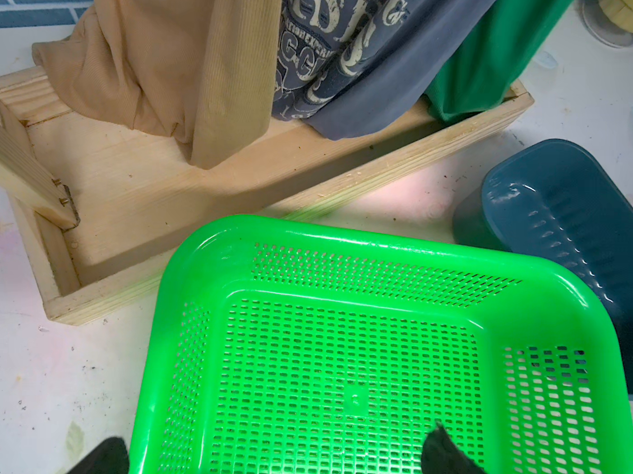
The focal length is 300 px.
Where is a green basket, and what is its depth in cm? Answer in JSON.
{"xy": [328, 339], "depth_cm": 31.5}
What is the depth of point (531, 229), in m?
0.375
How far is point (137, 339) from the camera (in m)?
0.303
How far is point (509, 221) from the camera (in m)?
0.374
